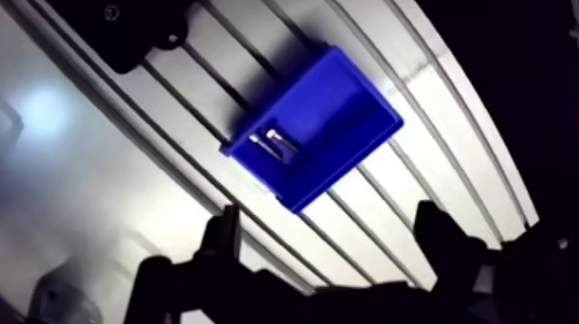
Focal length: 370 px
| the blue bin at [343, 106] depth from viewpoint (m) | 0.407 |
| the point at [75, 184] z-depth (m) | 0.445 |
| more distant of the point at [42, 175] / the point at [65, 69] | point at [42, 175] |
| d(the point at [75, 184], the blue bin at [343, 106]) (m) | 0.374 |
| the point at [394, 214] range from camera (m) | 0.471 |
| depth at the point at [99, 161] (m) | 0.429 |
